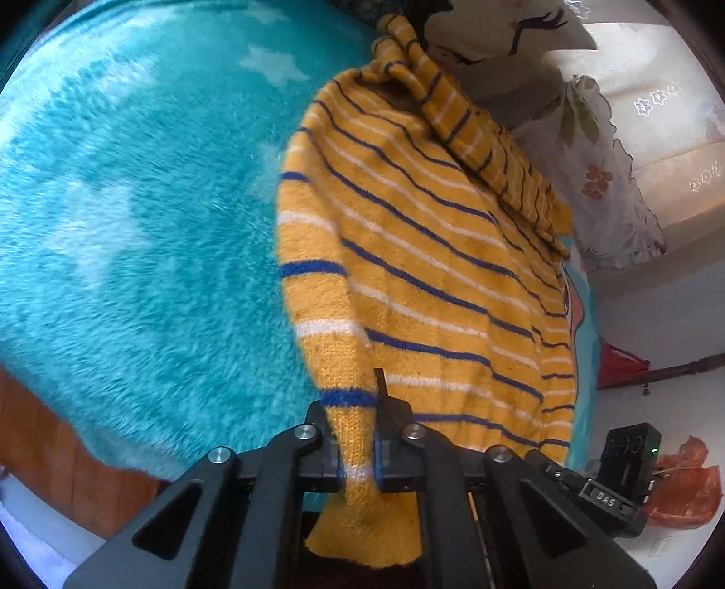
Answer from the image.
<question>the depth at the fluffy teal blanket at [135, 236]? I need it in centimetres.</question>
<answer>9.0 centimetres</answer>
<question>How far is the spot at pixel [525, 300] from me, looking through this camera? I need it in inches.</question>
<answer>7.9 inches</answer>
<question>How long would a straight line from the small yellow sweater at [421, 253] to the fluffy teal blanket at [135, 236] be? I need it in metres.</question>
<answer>0.161 metres</answer>
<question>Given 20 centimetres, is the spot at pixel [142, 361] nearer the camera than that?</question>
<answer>yep</answer>
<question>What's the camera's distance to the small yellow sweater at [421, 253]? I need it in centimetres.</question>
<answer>17.5 centimetres</answer>
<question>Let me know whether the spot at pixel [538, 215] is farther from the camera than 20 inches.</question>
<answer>nope</answer>
